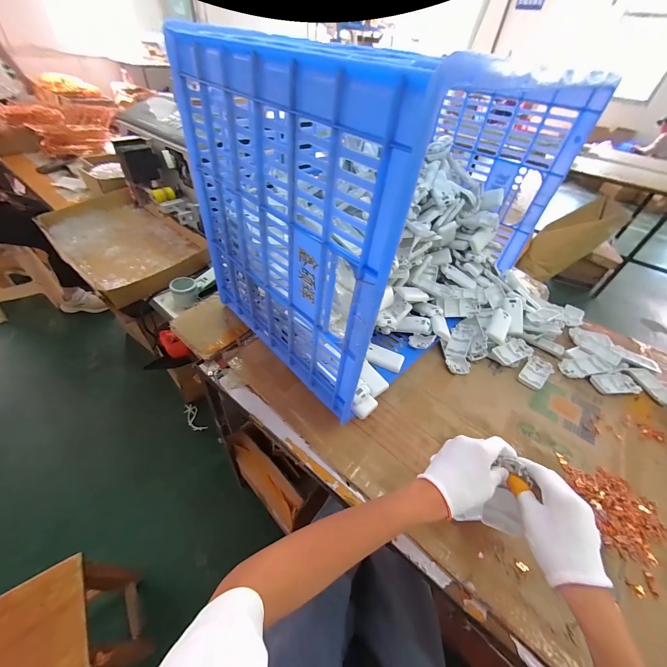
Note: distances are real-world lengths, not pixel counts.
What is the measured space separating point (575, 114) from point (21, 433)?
227.2 cm

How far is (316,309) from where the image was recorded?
1.370 feet

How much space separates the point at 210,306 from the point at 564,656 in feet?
2.546

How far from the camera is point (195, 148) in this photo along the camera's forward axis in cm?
45.6

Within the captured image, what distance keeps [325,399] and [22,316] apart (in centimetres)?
186.1

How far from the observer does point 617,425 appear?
545 millimetres

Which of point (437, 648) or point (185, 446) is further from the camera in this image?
point (185, 446)

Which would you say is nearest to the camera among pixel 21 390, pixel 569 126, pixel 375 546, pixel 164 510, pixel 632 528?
pixel 375 546

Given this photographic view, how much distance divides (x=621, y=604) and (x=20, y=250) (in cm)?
216.7

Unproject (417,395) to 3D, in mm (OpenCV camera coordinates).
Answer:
(163, 120, 562)

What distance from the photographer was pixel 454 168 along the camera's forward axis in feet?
2.435

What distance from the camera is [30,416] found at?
137.7 cm

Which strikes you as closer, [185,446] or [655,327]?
[185,446]

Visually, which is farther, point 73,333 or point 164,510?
point 73,333

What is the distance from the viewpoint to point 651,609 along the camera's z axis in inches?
14.41

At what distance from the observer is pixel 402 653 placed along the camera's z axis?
417mm

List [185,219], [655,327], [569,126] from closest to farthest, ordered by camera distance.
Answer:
1. [569,126]
2. [185,219]
3. [655,327]

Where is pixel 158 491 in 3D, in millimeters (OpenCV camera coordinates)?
(-730, 660, 1210)

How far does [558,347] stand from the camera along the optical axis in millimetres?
670

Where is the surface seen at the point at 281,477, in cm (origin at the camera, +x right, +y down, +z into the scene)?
(-13.4, 37.3, 75.5)

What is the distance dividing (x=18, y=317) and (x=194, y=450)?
47.45 inches

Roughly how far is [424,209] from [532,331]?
1.257ft

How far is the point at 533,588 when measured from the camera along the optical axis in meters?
0.378
